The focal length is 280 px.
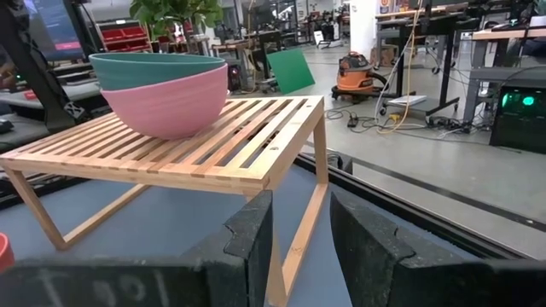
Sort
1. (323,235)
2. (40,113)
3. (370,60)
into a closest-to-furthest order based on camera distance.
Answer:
(323,235) → (40,113) → (370,60)

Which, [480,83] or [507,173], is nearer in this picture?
[507,173]

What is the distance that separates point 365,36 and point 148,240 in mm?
3702

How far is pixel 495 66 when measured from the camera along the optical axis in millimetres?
2124

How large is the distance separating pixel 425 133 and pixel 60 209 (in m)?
2.560

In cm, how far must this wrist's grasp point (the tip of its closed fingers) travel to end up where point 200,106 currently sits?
23.5

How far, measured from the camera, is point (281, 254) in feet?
1.233

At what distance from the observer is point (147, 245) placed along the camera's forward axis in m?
0.425

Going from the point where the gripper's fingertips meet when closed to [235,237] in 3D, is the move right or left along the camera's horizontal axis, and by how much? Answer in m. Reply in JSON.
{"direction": "left", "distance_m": 0.021}

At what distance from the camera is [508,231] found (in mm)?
1307

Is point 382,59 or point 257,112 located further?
point 382,59

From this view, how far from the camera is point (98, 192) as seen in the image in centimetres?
60.1

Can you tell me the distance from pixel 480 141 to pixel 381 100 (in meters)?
1.007

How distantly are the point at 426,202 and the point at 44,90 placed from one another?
67.64 inches

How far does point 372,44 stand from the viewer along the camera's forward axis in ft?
11.439

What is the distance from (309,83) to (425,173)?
2177 mm

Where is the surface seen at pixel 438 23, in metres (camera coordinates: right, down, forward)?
(1.359, -1.098, 2.289)

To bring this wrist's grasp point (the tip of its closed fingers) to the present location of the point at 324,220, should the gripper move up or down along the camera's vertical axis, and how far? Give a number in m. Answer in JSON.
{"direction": "down", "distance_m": 0.085}

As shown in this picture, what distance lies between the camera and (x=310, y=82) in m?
3.663

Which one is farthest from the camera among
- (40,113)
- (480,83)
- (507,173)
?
(480,83)

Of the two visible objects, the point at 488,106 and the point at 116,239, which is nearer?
the point at 116,239

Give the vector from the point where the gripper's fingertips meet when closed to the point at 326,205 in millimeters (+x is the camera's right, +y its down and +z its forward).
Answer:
(73, 69, 354)

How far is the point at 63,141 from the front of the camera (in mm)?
390

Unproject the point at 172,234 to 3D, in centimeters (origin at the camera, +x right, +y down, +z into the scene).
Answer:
(-16.8, 13.0, 44.3)

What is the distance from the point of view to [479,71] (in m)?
2.172

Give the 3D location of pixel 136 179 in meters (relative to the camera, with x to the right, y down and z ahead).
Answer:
(-0.145, 0.027, 0.285)

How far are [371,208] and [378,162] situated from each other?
5.622ft
